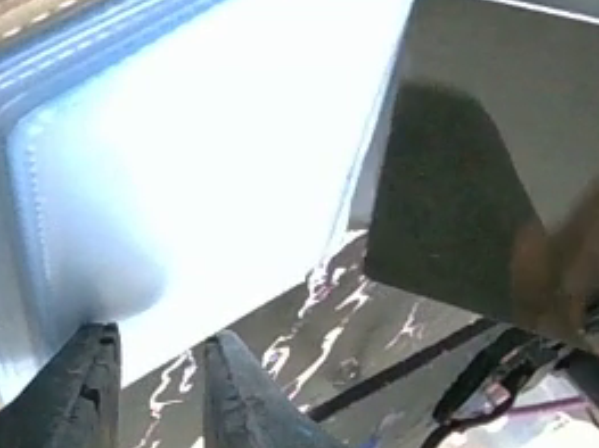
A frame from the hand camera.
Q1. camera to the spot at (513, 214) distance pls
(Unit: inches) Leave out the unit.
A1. 6.5

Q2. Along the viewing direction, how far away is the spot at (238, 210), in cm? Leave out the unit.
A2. 14.6

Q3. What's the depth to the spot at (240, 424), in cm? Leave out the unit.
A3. 10.2

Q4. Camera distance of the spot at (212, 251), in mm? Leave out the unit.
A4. 151

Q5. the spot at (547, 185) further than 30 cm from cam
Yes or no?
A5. No.

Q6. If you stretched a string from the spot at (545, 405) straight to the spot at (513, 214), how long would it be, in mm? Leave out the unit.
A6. 383

